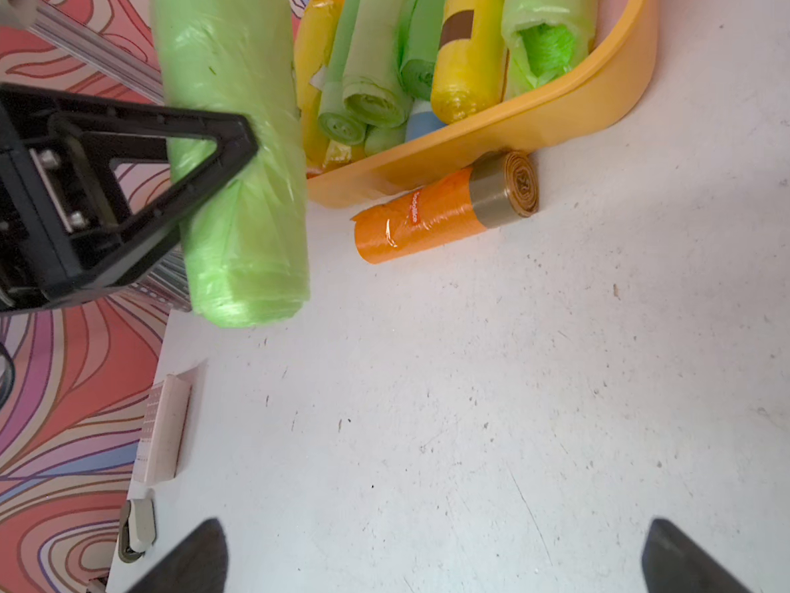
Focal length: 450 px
- Does the direction the gripper faces take it within 2 inches of the green roll at <218, 2>?
A: Yes B: No
- B
- From the fingertips, how far forward (along the gripper axis) is the green roll at <218, 2>?
A: 6.2 inches B: 27.1 inches C: 56.8 inches D: 12.9 inches
- A
